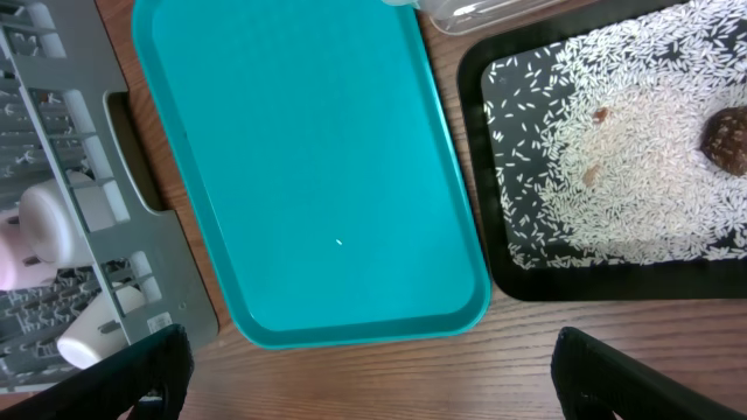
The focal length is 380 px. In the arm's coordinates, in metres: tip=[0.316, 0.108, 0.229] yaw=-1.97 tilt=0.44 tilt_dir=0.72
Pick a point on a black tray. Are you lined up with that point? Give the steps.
Black tray: pixel (704, 279)
Going straight down, the gripper lands at: (485, 189)
Offset right in the image: about 0.147 m
Offset up in the image: about -0.049 m
Image right, in the arm's axes = (cos(yaw), sin(yaw)) = (cos(-1.97), sin(-1.97)) = (-0.389, -0.921)
Image up, in the arm's axes = (-sin(yaw), cos(yaw)) = (0.921, -0.389)
Move = offset right * image right + offset up * image up = 0.147 * (-0.389, -0.921) + (-0.049) * (0.921, -0.389) = (-0.102, -0.116) m
New position = tip + move = (0.316, 0.108) + (-0.102, -0.116) = (0.214, -0.008) m
Distance to move = sqrt((-0.102)^2 + (-0.116)^2) = 0.154 m
Lined up (within 0.02 m)? 0.154 >= 0.02, so no
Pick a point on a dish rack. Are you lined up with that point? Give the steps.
Dish rack: pixel (65, 133)
Going straight down, the gripper lands at: (485, 189)
Offset right in the image: about -0.414 m
Offset up in the image: about 0.037 m
Image right, in the arm's axes = (cos(yaw), sin(yaw)) = (cos(-1.97), sin(-1.97)) = (-0.389, -0.921)
Image up, in the arm's axes = (-sin(yaw), cos(yaw)) = (0.921, -0.389)
Move = offset right * image right + offset up * image up = -0.414 * (-0.389, -0.921) + 0.037 * (0.921, -0.389) = (0.195, 0.367) m
New position = tip + move = (0.316, 0.108) + (0.195, 0.367) = (0.511, 0.475) m
Distance to move = sqrt(0.195^2 + 0.367^2) = 0.416 m
Lined up (within 0.02 m)? 0.416 >= 0.02, so no
